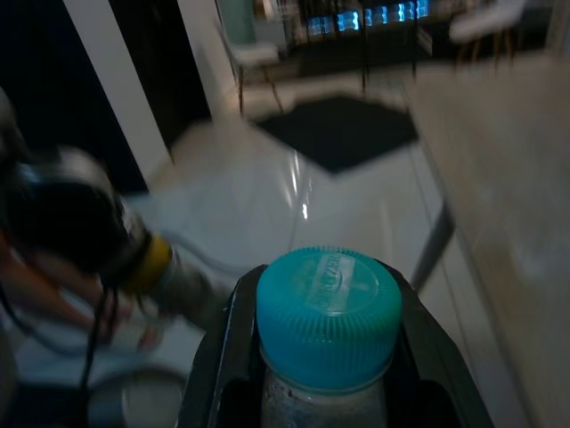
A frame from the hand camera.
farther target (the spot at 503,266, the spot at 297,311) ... the spot at 503,266
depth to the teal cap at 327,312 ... 6.3 cm
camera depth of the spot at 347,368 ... 6.2 cm
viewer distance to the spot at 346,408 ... 6.7 cm
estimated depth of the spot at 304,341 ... 6.1 cm
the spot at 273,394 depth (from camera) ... 6.9 cm
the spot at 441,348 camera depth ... 6.7 cm
